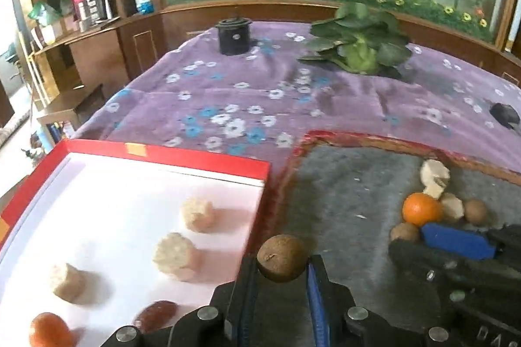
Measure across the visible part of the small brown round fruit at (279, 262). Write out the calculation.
True size ≈ 2.2 cm
Edge pixels: (273, 282), (290, 235)
Size in pixels = √((290 - 273)² + (282 - 235)²) = 50 px
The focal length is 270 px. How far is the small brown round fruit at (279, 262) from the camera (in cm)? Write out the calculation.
Distance from the camera = focal length · true size / size in pixels = 270 · 2.2 / 50 = 11.9 cm
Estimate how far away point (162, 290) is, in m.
0.161
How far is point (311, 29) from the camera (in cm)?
35.9
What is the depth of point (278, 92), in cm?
33.2
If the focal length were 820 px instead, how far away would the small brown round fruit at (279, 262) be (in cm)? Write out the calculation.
Distance from the camera = focal length · true size / size in pixels = 820 · 2.2 / 50 = 36.1 cm
